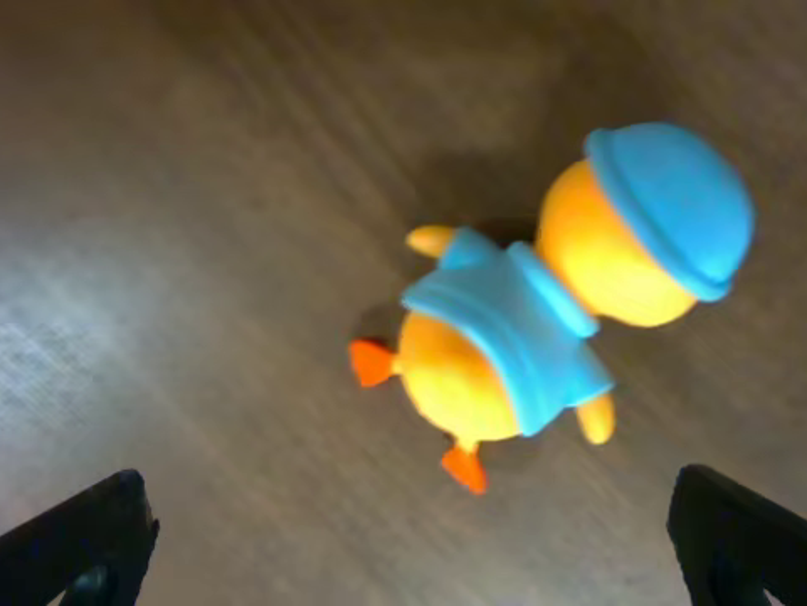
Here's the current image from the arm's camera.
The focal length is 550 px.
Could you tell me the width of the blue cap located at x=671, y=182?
around 44 millimetres
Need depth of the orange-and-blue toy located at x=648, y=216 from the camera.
around 127 millimetres
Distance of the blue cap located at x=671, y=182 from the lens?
around 130 millimetres
